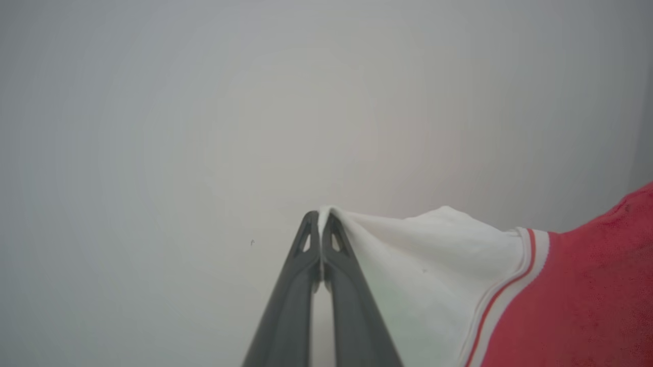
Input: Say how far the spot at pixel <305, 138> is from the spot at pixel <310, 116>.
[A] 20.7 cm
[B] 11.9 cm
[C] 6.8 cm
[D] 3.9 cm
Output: [D]
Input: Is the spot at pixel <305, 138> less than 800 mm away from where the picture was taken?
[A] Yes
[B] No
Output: [A]
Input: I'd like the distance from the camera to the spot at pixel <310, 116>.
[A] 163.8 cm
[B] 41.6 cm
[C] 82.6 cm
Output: [B]
